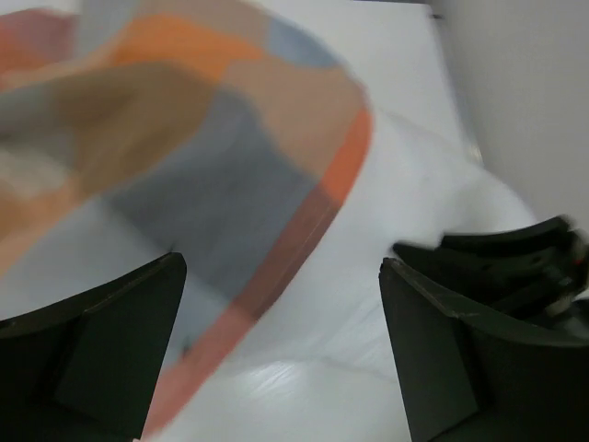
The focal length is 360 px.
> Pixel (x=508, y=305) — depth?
9.0 in.
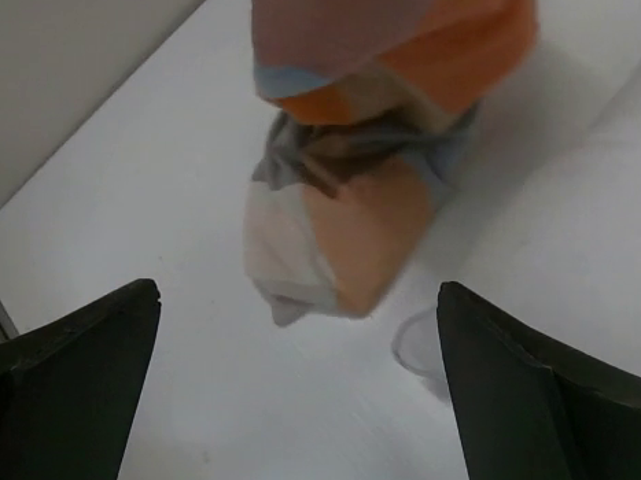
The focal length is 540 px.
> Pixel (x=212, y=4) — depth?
24.5 in.
